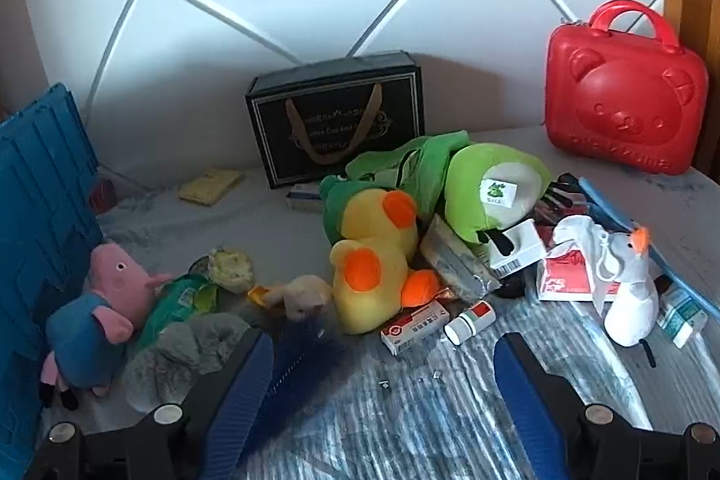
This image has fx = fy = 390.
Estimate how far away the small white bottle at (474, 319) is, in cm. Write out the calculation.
Physical size ≈ 5.7 cm
Endpoints: (447, 337), (493, 307)
Size in pixels = √((493 − 447)² + (337 − 307)²) = 55 px
Distance = focal length × physical size / size in pixels = 390 × 5.7 / 55 = 40.4 cm
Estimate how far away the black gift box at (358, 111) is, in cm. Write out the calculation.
Physical size ≈ 28.1 cm
Endpoints: (254, 135), (422, 98)
Size in pixels = √((422 − 254)² + (135 − 98)²) = 172 px
Distance = focal length × physical size / size in pixels = 390 × 28.1 / 172 = 63.7 cm
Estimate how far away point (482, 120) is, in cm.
78.5
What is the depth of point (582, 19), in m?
0.654
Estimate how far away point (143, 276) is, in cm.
44.6
